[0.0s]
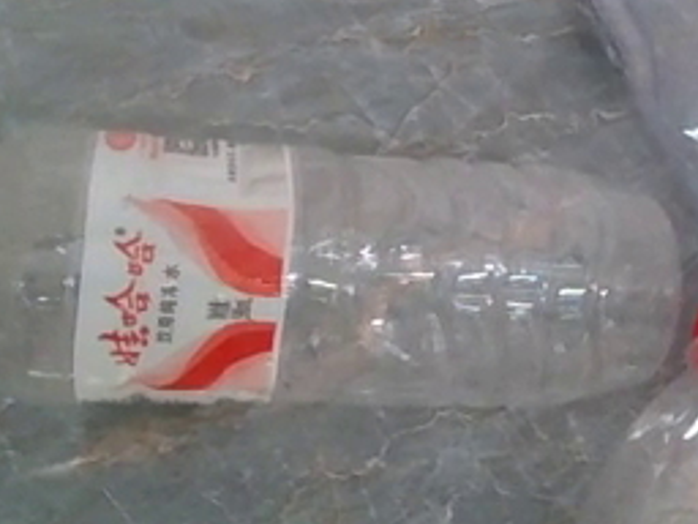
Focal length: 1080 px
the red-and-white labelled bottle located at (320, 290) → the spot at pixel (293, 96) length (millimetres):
119
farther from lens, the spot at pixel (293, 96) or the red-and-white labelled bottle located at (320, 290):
spot at pixel (293, 96)
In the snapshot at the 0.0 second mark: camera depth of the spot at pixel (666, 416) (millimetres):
277
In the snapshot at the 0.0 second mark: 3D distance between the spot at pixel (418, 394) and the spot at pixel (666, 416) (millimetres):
67
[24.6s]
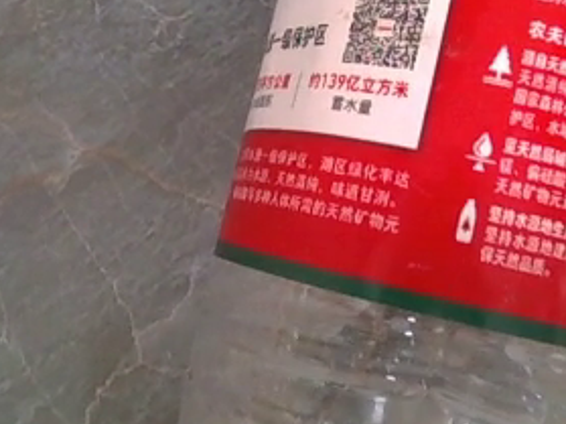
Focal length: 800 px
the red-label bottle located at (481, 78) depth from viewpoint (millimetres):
96
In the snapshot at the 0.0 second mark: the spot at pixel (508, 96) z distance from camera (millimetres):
381
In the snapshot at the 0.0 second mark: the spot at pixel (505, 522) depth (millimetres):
301
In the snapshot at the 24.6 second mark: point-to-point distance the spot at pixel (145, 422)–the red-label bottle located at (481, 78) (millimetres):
97
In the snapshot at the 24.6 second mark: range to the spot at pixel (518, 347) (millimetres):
96
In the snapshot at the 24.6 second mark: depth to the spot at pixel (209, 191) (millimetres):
158
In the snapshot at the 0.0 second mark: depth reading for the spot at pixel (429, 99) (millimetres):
373
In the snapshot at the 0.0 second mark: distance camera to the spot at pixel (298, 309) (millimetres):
263
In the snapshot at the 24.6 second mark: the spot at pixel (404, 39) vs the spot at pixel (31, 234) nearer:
spot at pixel (404, 39)
